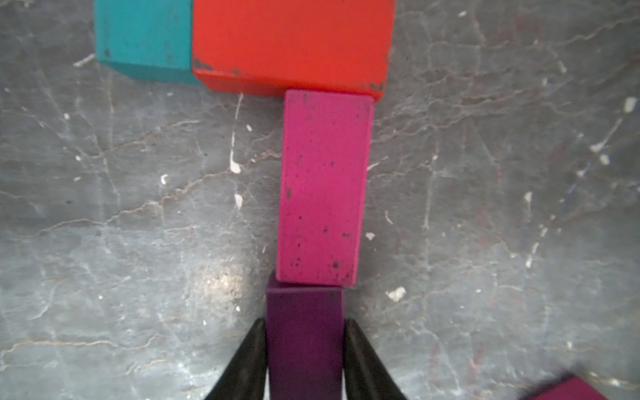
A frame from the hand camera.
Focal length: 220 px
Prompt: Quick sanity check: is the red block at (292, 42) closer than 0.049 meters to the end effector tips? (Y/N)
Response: N

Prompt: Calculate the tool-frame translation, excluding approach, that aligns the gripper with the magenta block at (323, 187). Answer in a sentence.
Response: To center the magenta block at (323, 187) on the tool axis, the gripper moves 0.004 meters right and 0.058 meters up.

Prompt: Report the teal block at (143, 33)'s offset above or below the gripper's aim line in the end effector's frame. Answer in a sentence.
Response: For the arm to point straight at the teal block at (143, 33), its up/down shift in the end effector's frame is 0.099 meters up.

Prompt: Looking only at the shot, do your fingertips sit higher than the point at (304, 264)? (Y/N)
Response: N.

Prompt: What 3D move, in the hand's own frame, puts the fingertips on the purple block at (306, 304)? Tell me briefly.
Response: Should be 0.001 meters left, 0.021 meters up and 0.007 meters back.

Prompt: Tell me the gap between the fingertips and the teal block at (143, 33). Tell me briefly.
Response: About 0.112 meters straight-line.

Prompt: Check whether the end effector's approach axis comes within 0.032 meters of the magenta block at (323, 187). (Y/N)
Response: N

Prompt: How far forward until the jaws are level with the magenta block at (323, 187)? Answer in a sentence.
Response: I'd say 0.005 meters.

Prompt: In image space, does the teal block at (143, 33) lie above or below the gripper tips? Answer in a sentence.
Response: In the photo, the teal block at (143, 33) is above the gripper tips.

